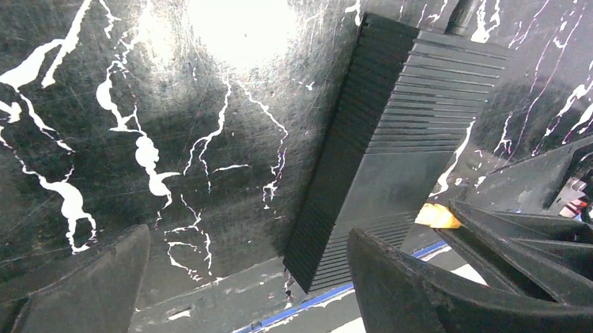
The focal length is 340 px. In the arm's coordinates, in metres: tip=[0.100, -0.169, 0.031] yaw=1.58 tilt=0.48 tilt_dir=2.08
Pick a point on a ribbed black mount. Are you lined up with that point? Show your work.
Ribbed black mount: at (424, 74)
Spot straight below the gripper: (227, 205)
Gap right in the image: about 0.073 m
Gap up in the image: about 0.062 m
Image right, in the arm's axes = (cos(yaw), sin(yaw)) = (cos(1.58), sin(1.58)) = (-0.009, 1.000)
Image up, in the arm's axes = (-sin(yaw), cos(yaw)) = (-1.000, -0.009)
Move = gap right * image right + gap up * image up = 0.073 * (-0.009, 1.000) + 0.062 * (-1.000, -0.009) = (-0.063, 0.072) m
New position = tip + move = (0.100, -0.169) + (-0.063, 0.072) = (0.037, -0.097) m
Length of the move = sqrt((-0.063)^2 + 0.072^2) = 0.096 m
Lined up (within 0.02 m)? 0.096 >= 0.02, so no
